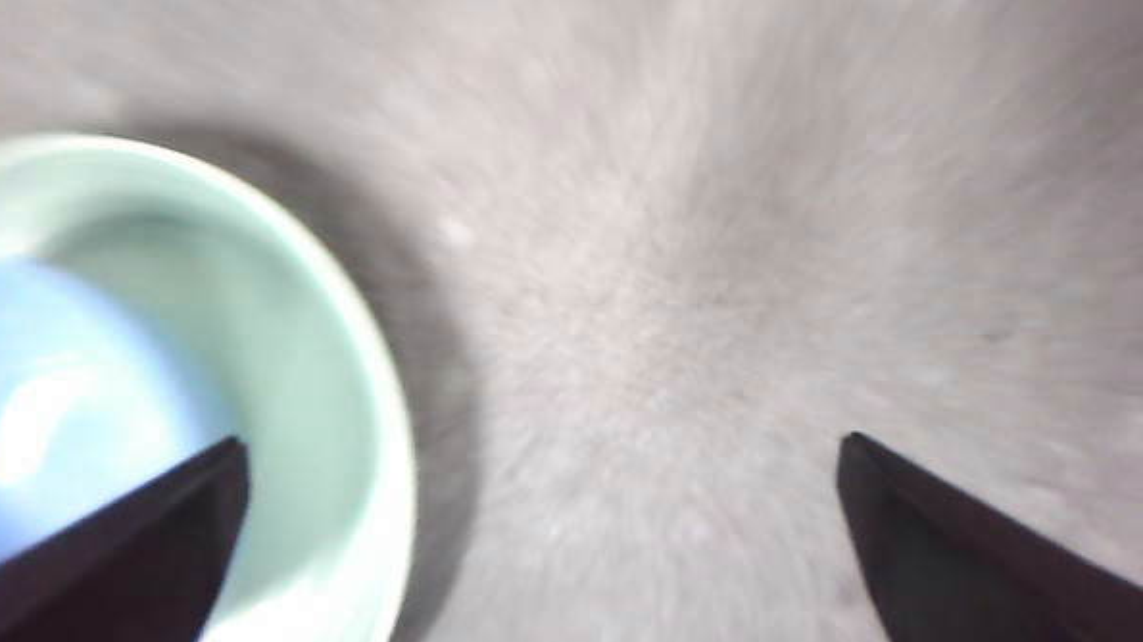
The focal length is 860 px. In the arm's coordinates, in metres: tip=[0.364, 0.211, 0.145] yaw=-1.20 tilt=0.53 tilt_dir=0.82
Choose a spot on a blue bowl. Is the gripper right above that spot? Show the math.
Blue bowl: pixel (20, 412)
Spot straight below the gripper: (648, 409)
Error right in the picture ≈ -0.179 m
Error up in the picture ≈ -0.005 m
Picture right, in the arm's axes = (cos(yaw), sin(yaw)) = (cos(-1.20), sin(-1.20)) = (0.362, -0.932)
Picture up, in the arm's axes = (-sin(yaw), cos(yaw)) = (0.932, 0.362)
Move = error right * picture right + error up * picture up = -0.179 * (0.362, -0.932) + (-0.005) * (0.932, 0.362) = (-0.069, 0.165) m
Goal = tip + move = (0.364, 0.211) + (-0.069, 0.165) = (0.295, 0.376) m
Length of the move = sqrt((-0.069)^2 + 0.165^2) = 0.179 m
Lined up (within 0.02 m)? 0.179 >= 0.02, so no
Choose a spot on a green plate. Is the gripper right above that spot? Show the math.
Green plate: pixel (327, 371)
Spot straight below the gripper: (648, 409)
Error right in the picture ≈ -0.087 m
Error up in the picture ≈ 0.009 m
Picture right, in the arm's axes = (cos(yaw), sin(yaw)) = (cos(-1.20), sin(-1.20)) = (0.362, -0.932)
Picture up, in the arm's axes = (-sin(yaw), cos(yaw)) = (0.932, 0.362)
Move = error right * picture right + error up * picture up = -0.087 * (0.362, -0.932) + 0.009 * (0.932, 0.362) = (-0.023, 0.084) m
Goal = tip + move = (0.364, 0.211) + (-0.023, 0.084) = (0.341, 0.295) m
Length of the move = sqrt((-0.023)^2 + 0.084^2) = 0.087 m
Lined up (within 0.02 m)? 0.087 >= 0.02, so no
